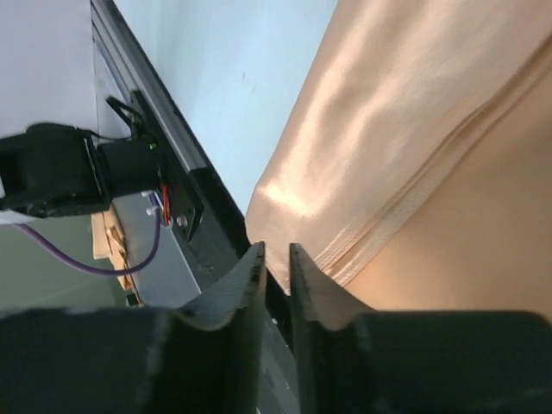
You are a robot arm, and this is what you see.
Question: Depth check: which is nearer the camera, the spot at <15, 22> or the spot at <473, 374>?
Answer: Pretty sure it's the spot at <473, 374>.

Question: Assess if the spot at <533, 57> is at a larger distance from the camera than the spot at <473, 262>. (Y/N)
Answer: N.

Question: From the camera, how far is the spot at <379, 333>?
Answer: Looks like 0.032 m.

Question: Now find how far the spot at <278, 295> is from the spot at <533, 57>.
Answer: Close to 0.225 m.

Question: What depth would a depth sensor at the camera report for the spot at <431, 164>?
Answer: About 0.139 m.

